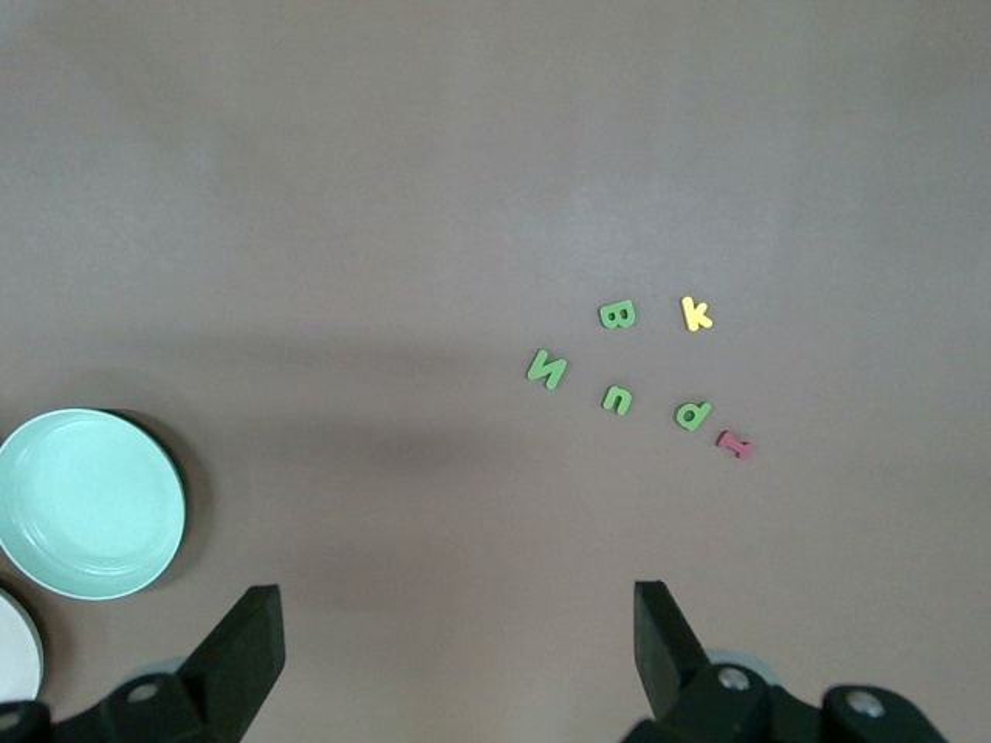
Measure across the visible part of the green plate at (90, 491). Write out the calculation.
Actual size ≈ 19.5 cm
Opposite edges: (92, 410), (92, 599)
Size in pixels = 599 - 410 = 189 px
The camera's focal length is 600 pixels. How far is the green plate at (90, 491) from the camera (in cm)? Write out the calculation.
Distance from the camera = focal length × actual size / size in pixels = 600 × 19.5 / 189 = 61.9 cm
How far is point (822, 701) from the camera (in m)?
0.100
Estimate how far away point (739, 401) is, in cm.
58.5
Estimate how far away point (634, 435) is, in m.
0.593
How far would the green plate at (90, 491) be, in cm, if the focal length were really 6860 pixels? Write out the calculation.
Distance from the camera = focal length × actual size / size in pixels = 6860 × 19.5 / 189 = 707.8 cm
